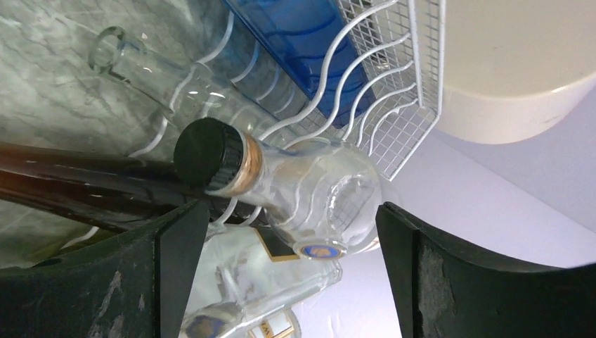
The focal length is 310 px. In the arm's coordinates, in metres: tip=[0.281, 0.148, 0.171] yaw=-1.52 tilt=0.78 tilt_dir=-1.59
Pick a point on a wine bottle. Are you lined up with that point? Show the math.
Wine bottle: pixel (110, 191)
Where the gripper would land if it went straight down: (276, 192)
Error right in the image ≈ -0.064 m
Error up in the image ≈ -0.044 m
Image right, in the arm's axes = (cos(yaw), sin(yaw)) = (cos(-1.52), sin(-1.52)) = (0.051, -0.999)
Image up, in the arm's axes = (-sin(yaw), cos(yaw)) = (0.999, 0.051)
Move = error right × image right + error up × image up = -0.064 × (0.051, -0.999) + (-0.044) × (0.999, 0.051) = (-0.047, 0.062) m
New position = tip + move = (0.281, 0.148) + (-0.047, 0.062) = (0.234, 0.210) m
Distance to move = √((-0.047)² + 0.062²) = 0.078 m
Lined up (within 0.02 m)? 0.078 ≥ 0.02, so no
